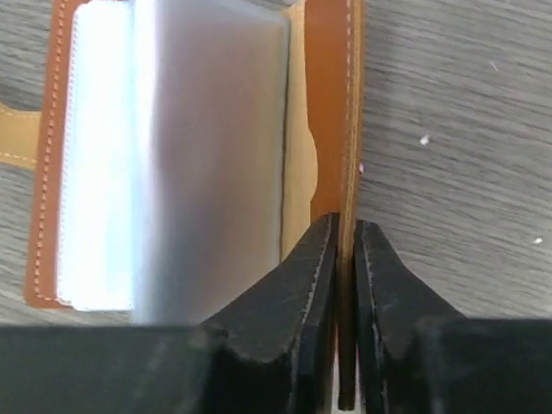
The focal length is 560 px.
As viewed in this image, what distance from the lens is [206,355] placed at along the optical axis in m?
0.036

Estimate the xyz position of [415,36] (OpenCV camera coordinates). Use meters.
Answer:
(0.047, -0.057, 0.180)

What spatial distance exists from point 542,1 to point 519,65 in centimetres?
2.2

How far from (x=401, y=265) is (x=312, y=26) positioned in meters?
0.074

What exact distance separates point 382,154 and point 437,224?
0.098 ft

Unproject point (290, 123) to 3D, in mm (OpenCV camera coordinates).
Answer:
(5, -24, 160)

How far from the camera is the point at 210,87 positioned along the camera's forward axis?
0.148 metres

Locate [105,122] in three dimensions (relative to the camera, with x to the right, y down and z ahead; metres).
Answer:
(-0.050, -0.026, 0.175)

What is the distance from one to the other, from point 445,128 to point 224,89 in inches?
2.98

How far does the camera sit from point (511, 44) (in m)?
0.172

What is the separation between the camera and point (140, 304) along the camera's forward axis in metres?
0.144

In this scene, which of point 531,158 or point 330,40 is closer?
point 330,40

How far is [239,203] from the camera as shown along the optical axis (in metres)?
0.154

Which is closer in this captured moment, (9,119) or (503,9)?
(503,9)

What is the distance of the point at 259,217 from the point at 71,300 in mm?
67

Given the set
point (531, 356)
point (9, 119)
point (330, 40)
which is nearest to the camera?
point (531, 356)

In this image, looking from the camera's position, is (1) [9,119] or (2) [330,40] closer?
(2) [330,40]

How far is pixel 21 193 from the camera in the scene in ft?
0.728

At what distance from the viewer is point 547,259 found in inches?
6.80

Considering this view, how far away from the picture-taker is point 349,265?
0.389ft

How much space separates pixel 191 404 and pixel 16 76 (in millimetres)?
215

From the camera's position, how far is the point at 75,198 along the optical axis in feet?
0.588

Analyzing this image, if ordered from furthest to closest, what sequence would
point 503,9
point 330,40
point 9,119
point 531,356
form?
point 9,119, point 503,9, point 330,40, point 531,356
